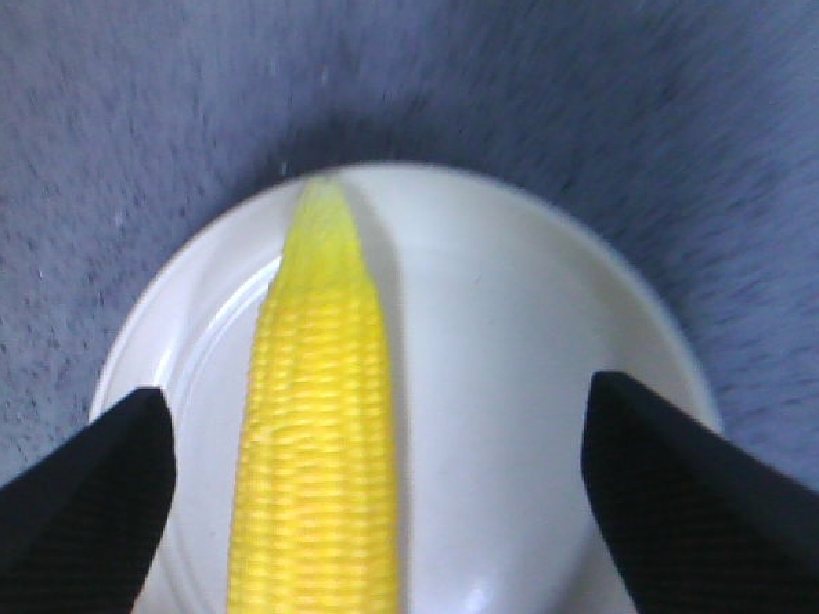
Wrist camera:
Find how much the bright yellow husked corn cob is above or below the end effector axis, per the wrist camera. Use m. 0.067 down
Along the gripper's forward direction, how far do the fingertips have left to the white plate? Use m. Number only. 0.091
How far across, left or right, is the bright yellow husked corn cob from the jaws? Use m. 0.016 left
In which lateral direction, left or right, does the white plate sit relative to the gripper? right
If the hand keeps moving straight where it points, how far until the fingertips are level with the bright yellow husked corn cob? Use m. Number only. 0.040
